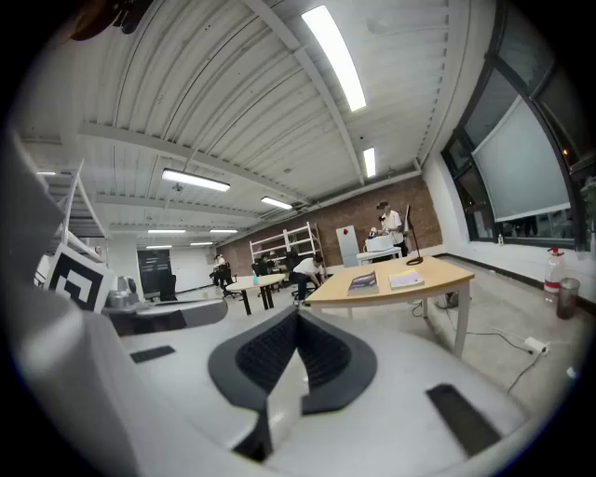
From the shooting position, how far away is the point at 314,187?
4043 mm

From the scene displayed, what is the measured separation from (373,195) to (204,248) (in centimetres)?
702.1

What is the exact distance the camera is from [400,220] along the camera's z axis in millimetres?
2338

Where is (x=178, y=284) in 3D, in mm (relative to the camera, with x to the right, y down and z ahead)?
(-4936, 1960, 4612)

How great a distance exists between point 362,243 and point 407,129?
326.8 centimetres

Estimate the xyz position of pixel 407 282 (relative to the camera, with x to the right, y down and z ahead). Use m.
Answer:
(0.607, 0.250, 0.634)

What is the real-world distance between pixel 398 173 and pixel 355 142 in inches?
90.43

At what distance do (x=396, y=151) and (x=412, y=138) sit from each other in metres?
0.511

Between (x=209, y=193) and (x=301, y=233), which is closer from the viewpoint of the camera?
(x=209, y=193)

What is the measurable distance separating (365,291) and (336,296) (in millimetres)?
183

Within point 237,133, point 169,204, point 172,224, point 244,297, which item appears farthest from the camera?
point 172,224

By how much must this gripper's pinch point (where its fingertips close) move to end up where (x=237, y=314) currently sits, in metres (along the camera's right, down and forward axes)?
(-1.352, 1.686, 2.676)

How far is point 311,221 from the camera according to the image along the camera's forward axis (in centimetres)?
512.8

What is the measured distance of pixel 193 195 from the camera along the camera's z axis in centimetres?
280.9

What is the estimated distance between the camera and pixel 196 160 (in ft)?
5.451

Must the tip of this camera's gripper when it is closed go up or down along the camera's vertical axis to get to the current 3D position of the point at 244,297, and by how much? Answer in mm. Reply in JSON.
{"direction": "down", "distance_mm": 901}

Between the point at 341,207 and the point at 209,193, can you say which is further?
the point at 341,207

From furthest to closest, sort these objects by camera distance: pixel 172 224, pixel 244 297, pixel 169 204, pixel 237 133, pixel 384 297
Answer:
pixel 172 224, pixel 169 204, pixel 244 297, pixel 237 133, pixel 384 297

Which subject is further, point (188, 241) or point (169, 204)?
point (188, 241)

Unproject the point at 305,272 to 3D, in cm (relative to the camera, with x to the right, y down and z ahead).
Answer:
(17.6, 71.5, 279.4)

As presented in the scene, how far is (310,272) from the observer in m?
2.776

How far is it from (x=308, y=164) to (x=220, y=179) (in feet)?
6.224

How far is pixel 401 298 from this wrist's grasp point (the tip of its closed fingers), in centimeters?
77.8

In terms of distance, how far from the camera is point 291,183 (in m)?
3.484

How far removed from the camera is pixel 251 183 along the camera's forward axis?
3105mm

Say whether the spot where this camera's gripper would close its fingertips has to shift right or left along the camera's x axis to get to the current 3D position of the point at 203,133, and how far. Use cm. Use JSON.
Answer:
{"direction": "left", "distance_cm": 120.5}

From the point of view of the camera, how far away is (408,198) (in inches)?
134.46
